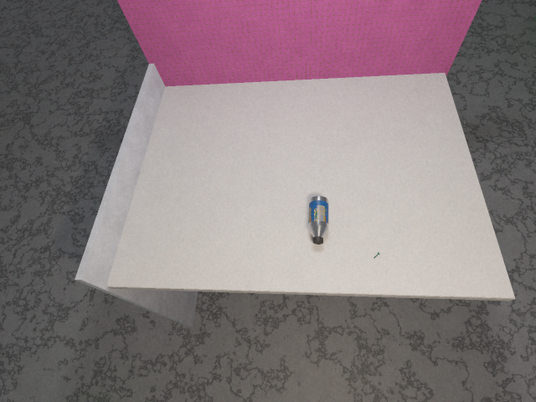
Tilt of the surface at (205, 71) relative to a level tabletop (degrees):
90
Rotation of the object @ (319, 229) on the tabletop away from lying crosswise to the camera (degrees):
85
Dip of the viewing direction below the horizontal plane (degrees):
61
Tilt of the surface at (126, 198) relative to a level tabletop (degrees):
89
